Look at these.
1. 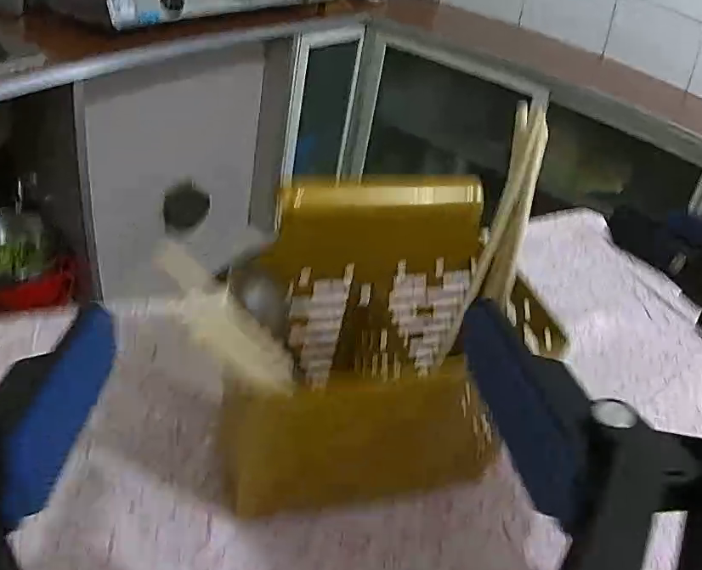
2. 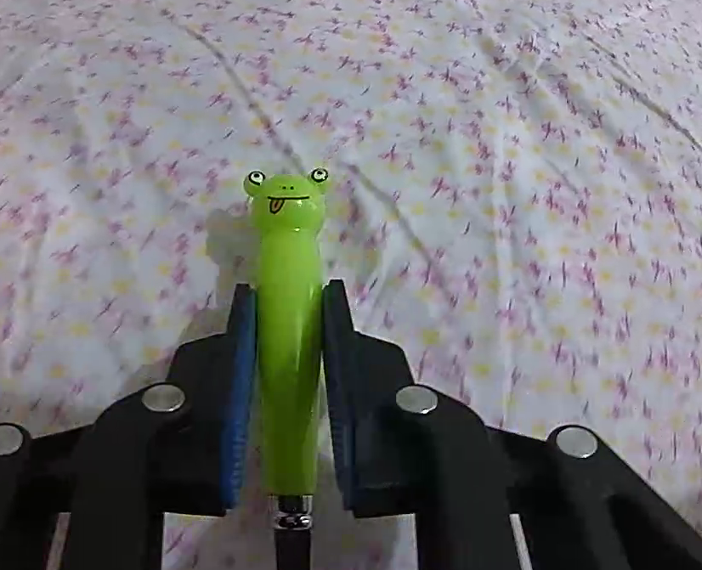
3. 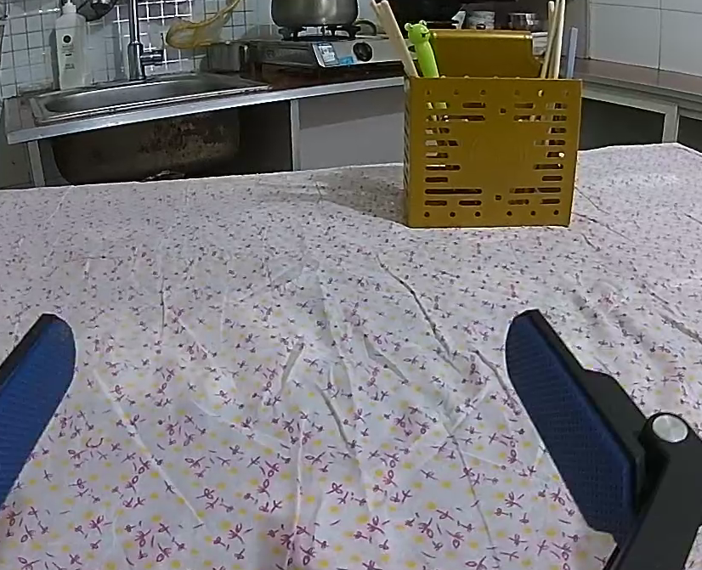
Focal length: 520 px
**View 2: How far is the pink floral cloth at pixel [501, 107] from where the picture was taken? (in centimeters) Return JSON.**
{"answer_cm": 19.0}

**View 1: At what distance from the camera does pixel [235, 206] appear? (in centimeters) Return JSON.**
{"answer_cm": 143.0}

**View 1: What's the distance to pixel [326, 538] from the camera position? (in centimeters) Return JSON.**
{"answer_cm": 27.5}

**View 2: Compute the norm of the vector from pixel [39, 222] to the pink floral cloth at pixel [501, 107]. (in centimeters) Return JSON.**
{"answer_cm": 17.1}

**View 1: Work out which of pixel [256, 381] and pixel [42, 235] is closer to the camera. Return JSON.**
{"answer": "pixel [256, 381]"}

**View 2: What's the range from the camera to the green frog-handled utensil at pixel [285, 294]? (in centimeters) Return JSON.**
{"answer_cm": 11.8}

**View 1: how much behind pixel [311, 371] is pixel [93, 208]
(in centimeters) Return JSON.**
{"answer_cm": 66.4}

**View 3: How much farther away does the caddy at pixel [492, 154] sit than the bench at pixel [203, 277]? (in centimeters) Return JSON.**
{"answer_cm": 5.5}

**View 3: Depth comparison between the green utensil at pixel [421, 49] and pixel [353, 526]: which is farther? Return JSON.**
{"answer": "green utensil at pixel [421, 49]"}

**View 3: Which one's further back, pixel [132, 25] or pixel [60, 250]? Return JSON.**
{"answer": "pixel [132, 25]"}

